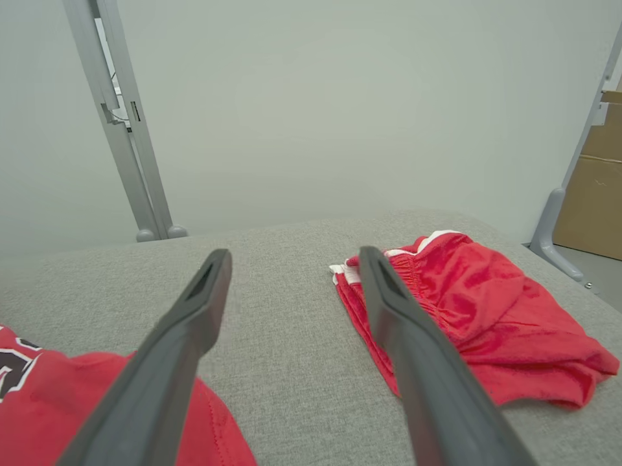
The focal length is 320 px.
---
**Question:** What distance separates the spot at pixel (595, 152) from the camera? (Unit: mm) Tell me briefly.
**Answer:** Close to 866 mm.

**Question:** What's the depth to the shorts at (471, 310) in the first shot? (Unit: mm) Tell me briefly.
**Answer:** That's 229 mm.

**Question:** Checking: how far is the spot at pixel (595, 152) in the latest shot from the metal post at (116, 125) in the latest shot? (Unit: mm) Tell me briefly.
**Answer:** roughly 1138 mm

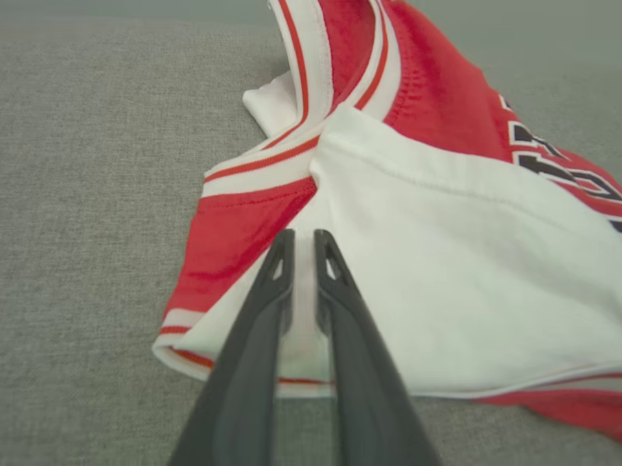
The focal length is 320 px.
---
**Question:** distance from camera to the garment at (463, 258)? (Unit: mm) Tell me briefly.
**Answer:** 115 mm.

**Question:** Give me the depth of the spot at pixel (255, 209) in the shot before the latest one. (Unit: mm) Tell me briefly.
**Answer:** It's roughly 708 mm from the lens.

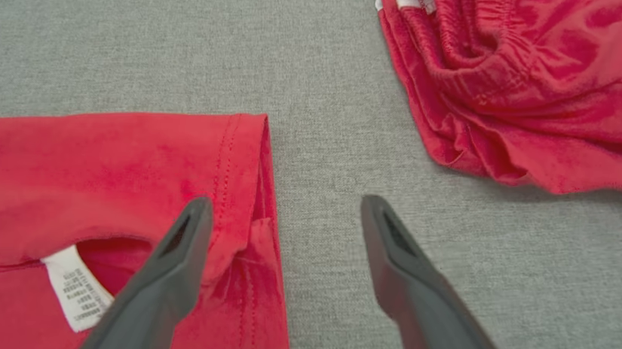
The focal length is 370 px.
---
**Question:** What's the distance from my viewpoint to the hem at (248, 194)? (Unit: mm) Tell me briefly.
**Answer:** Roughly 149 mm from the viewpoint.

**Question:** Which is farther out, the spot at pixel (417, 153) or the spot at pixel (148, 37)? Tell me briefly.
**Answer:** The spot at pixel (148, 37).

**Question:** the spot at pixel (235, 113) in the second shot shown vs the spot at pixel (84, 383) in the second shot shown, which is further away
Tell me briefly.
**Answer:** the spot at pixel (235, 113) in the second shot shown

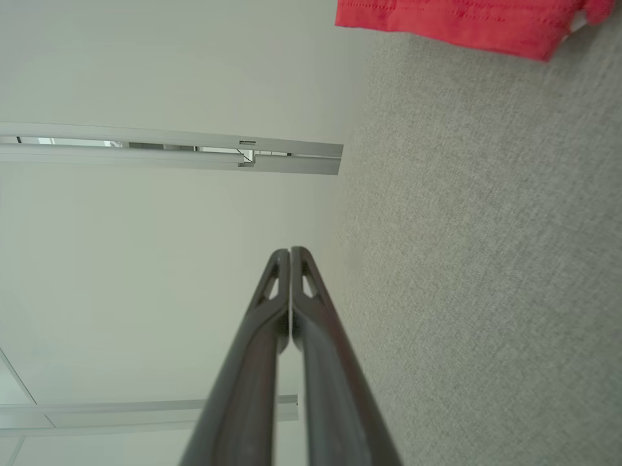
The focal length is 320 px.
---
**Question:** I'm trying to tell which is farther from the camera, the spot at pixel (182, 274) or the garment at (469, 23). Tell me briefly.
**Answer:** The more distant is the spot at pixel (182, 274).

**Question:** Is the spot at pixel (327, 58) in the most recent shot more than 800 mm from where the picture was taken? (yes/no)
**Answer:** No

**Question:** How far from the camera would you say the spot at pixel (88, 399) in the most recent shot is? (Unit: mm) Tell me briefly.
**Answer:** Its depth is about 1117 mm.

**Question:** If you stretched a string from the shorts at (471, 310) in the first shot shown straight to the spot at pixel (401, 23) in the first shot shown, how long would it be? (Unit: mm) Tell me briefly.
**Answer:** Estimated: 560 mm.

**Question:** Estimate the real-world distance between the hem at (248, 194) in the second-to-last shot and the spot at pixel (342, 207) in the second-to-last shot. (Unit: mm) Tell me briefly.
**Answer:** Straight line: 45 mm.

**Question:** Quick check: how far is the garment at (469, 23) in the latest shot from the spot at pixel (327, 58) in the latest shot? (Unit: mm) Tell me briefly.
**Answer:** Straight line: 544 mm.

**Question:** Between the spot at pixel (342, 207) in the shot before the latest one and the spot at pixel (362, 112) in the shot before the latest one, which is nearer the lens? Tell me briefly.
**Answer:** Looks like the spot at pixel (342, 207) in the shot before the latest one.

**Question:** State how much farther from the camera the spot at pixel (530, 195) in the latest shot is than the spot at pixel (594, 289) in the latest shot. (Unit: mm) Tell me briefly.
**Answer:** By about 25 mm.

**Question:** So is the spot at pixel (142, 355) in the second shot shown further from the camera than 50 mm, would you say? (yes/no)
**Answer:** Yes

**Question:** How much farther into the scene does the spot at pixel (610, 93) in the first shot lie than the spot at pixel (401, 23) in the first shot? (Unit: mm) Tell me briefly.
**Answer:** The spot at pixel (610, 93) in the first shot is 191 mm farther back.

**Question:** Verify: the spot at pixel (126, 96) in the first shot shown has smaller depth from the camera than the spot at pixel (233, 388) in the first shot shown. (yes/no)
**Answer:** No

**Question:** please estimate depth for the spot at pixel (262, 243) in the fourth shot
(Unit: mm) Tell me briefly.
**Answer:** I'd say 847 mm.

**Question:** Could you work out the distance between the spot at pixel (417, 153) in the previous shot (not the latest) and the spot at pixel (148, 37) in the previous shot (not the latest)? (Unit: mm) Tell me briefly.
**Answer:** About 171 mm.

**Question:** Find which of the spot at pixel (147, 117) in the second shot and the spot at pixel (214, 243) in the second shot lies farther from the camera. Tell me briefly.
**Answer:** It would be the spot at pixel (147, 117) in the second shot.

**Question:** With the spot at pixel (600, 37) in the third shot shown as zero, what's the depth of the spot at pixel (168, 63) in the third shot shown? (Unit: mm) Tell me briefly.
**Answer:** The gap is 35 mm.

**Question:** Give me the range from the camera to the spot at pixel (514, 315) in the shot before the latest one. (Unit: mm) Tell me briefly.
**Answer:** Around 156 mm.

